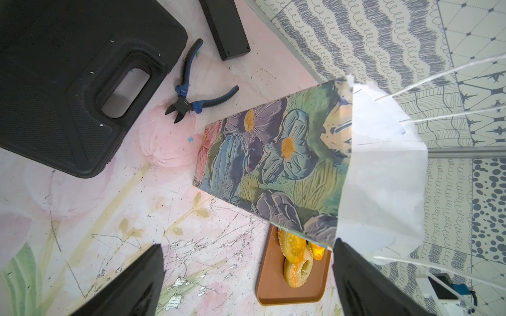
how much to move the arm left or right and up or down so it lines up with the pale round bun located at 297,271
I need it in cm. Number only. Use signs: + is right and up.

(+11.5, -33.3)

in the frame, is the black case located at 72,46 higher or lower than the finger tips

higher

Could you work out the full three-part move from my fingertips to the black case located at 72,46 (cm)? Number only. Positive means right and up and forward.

(-19.1, +9.9, +15.7)

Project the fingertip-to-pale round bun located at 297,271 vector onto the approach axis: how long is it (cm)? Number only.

19.3

